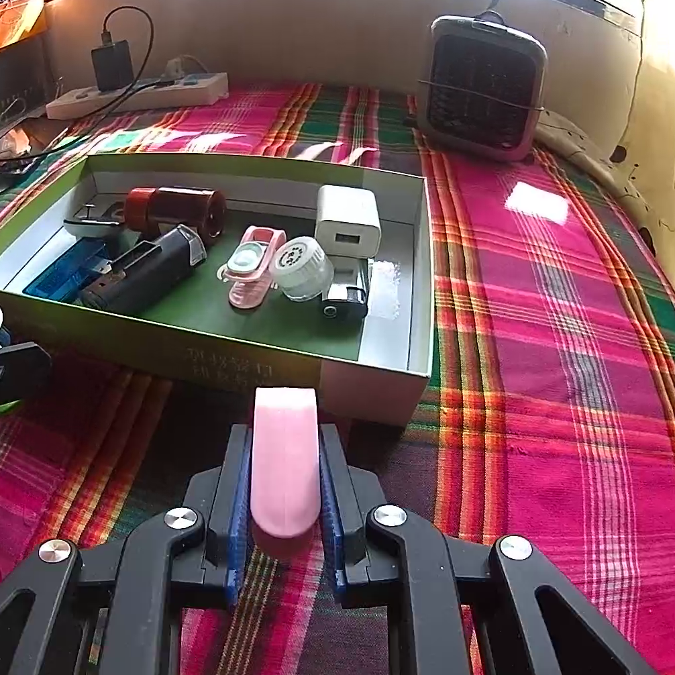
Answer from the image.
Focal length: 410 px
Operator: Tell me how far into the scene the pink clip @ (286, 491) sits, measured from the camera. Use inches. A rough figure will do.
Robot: Looks like 4 in.
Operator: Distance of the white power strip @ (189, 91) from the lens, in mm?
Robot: The depth is 426 mm.
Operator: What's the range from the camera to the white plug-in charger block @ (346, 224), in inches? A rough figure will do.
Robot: Looks like 8 in.
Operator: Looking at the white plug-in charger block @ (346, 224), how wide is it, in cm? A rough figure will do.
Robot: 3 cm or so.
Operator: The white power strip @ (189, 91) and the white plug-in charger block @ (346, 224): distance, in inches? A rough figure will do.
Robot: About 14 in.
